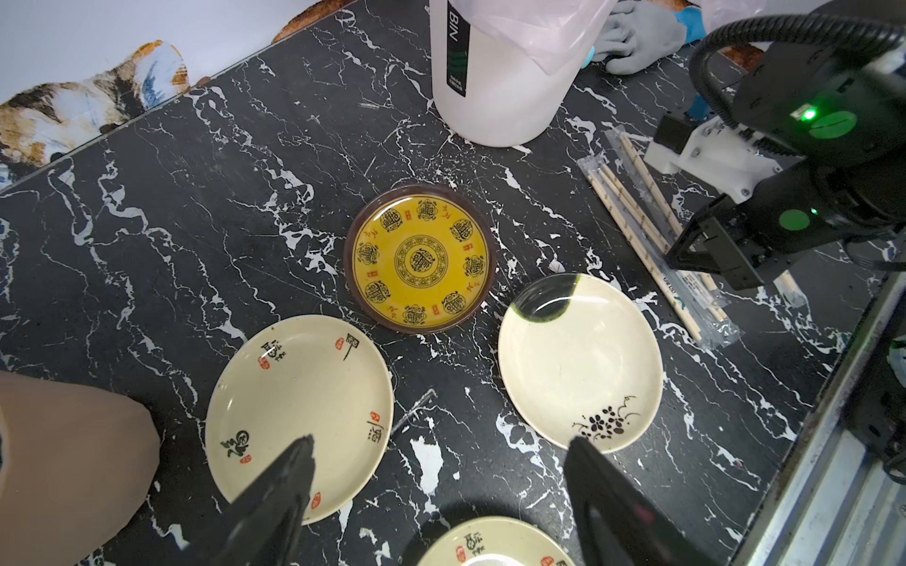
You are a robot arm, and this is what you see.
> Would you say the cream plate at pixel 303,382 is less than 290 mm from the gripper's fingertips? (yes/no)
Yes.
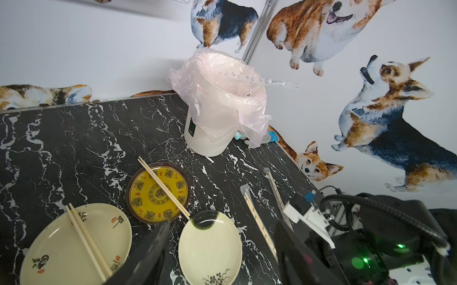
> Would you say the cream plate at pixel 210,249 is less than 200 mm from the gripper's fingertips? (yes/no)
No.
